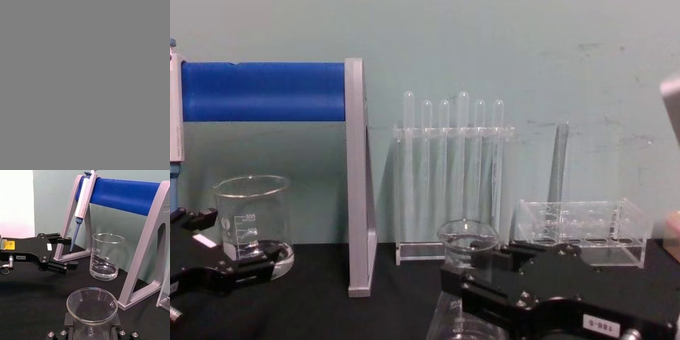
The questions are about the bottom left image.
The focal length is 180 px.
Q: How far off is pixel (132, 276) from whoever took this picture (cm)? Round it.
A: 39 cm
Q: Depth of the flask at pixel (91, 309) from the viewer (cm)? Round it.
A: 16 cm
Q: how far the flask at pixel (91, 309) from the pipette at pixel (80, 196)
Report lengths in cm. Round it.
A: 39 cm
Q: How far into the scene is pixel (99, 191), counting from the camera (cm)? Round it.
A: 48 cm
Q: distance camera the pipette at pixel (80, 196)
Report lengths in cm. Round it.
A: 49 cm
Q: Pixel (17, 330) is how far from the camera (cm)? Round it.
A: 32 cm
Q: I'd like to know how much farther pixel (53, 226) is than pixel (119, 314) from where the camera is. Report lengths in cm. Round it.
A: 52 cm
